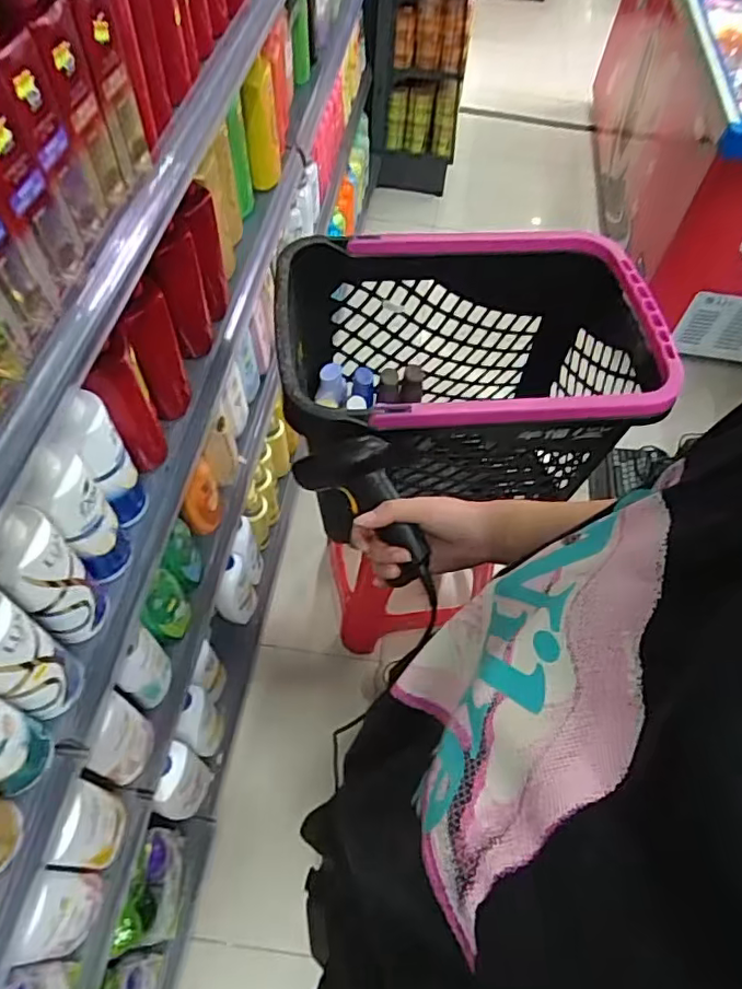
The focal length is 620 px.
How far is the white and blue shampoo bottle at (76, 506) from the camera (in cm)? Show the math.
Opposite edges: (31, 456), (128, 564)
True size: about 16.2 cm
Size in the image = sqrt((128 - 31)^2 + (564 - 456)^2) = 145 px
Distance from the camera = focal length * true size / size in the image = 620 * 16.2 / 145 = 69.3 cm
